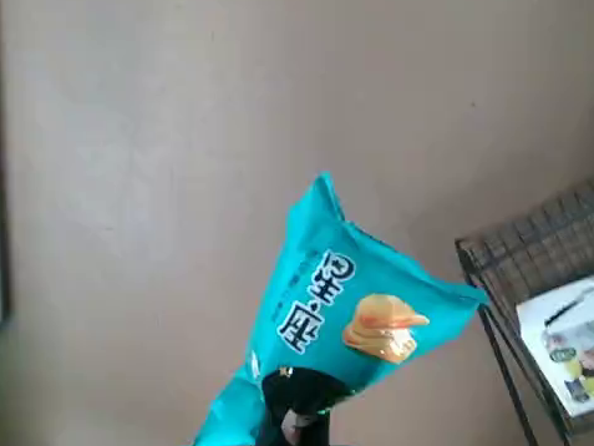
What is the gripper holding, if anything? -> It is holding a teal bag of chips.
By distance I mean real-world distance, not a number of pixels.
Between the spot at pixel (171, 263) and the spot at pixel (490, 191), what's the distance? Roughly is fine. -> 30 cm
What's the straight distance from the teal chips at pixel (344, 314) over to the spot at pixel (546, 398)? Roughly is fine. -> 38 cm
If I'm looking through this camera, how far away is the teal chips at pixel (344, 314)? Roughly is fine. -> 13 cm
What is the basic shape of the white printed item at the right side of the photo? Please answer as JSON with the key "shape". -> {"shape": "rectangular"}
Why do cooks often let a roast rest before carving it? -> Resting helps the meat hold on to its juices, so less runs out when it is cut.
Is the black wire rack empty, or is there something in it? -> It isn't empty; there is a white printed item in it.
